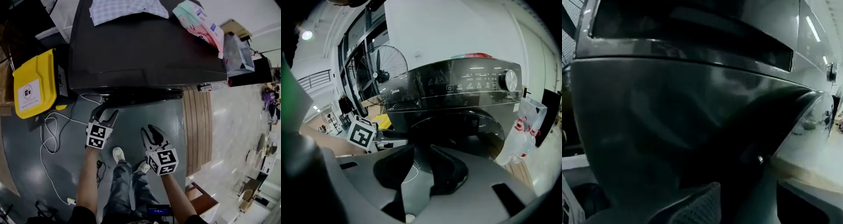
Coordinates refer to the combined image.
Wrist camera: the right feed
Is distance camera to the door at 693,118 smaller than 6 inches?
Yes

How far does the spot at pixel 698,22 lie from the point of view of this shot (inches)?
Around 3.3 inches.

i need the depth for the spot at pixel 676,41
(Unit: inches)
I'd estimate 3.3 inches.

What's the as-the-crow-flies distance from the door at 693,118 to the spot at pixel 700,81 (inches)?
The distance is about 1.1 inches.

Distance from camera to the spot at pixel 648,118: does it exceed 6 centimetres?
Yes

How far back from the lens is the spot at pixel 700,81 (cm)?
It's about 9.4 centimetres away.

